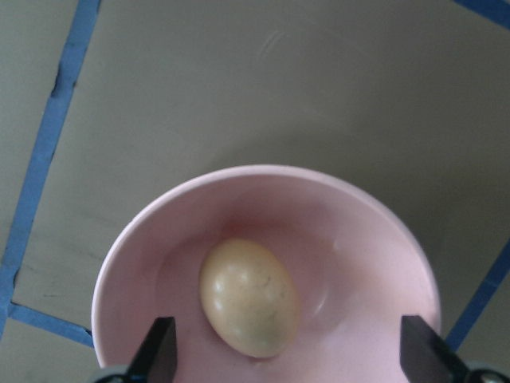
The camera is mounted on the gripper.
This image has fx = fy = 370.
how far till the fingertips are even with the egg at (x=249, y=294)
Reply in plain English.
Estimated 0.009 m.
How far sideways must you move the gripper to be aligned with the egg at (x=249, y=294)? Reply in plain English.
0.016 m to the left, more or less.
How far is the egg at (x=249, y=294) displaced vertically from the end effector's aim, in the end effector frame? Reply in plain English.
0.010 m up in the tool frame.
